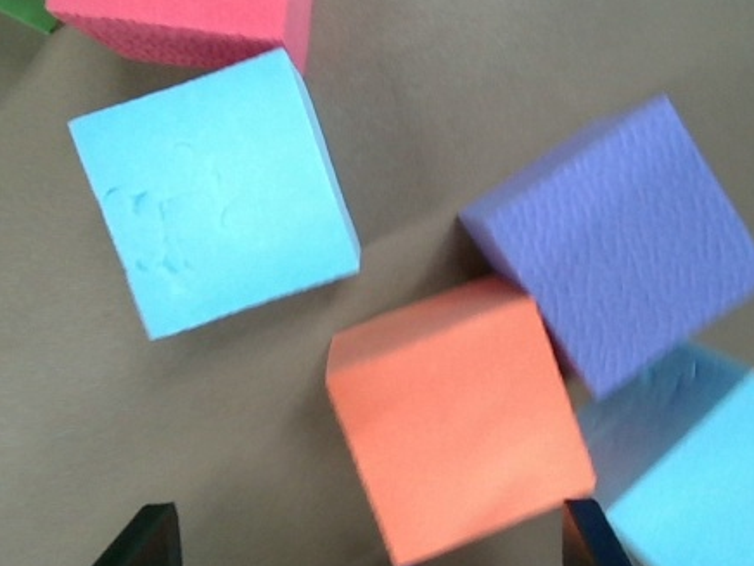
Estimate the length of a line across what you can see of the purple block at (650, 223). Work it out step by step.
True span ~ 6.0 cm
Opposite edges: (536, 302), (717, 178)
Span in pixels = sqrt((717 - 536)**2 + (302 - 178)**2) = 219 px
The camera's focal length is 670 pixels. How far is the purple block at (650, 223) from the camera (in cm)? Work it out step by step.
Depth = focal length * true span / span in pixels = 670 * 6.0 / 219 = 18.4 cm
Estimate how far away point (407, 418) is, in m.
0.186
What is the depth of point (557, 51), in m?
0.235
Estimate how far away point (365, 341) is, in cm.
20.8
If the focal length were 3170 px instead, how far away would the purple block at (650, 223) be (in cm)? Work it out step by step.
Depth = focal length * true span / span in pixels = 3170 * 6.0 / 219 = 86.8 cm
